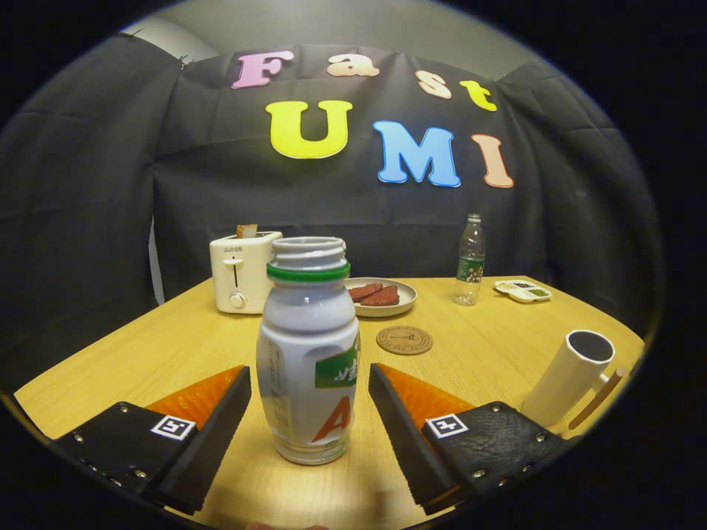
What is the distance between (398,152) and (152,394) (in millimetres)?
975

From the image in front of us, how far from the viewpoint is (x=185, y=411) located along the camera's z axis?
0.228 ft

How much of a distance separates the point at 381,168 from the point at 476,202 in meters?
0.415

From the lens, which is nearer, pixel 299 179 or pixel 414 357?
pixel 414 357

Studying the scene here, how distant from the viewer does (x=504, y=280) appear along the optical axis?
63.4cm

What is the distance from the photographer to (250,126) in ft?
2.139

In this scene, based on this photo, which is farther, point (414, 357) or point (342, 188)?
point (342, 188)

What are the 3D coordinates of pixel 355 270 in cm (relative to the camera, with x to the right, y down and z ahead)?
(0.7, 2.1, 80.4)

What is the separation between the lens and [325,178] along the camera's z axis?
0.745m

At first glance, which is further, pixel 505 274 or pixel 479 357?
pixel 505 274

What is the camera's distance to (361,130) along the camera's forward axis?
0.743 meters

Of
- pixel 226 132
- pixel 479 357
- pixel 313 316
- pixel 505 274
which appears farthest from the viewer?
pixel 505 274

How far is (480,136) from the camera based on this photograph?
822mm

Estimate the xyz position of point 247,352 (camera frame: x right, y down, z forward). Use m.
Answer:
(-0.150, 0.145, 0.302)

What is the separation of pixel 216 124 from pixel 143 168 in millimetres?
321

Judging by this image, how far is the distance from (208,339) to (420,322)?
379 mm

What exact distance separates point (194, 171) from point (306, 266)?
832 millimetres

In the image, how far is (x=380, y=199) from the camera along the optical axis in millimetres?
787

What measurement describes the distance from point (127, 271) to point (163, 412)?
31.59 inches

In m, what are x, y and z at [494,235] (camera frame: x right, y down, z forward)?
(0.601, -0.144, 0.890)

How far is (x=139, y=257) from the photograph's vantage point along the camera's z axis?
58.1cm

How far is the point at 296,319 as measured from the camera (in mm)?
105

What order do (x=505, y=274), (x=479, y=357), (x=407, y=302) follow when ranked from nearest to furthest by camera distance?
1. (x=479, y=357)
2. (x=407, y=302)
3. (x=505, y=274)
